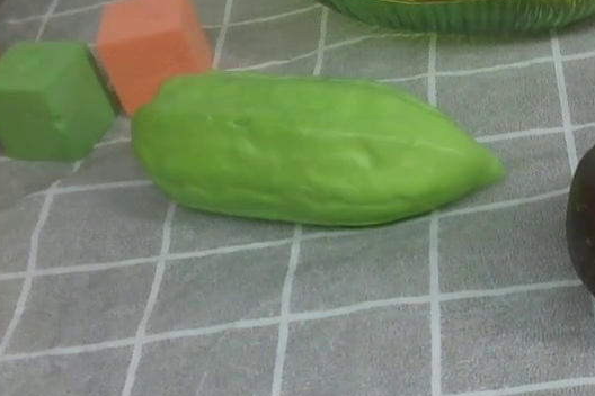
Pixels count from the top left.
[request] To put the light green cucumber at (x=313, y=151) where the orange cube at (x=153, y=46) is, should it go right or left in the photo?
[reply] left
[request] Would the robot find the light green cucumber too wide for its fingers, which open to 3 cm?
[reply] yep
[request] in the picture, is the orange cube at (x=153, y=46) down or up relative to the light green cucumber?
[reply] up
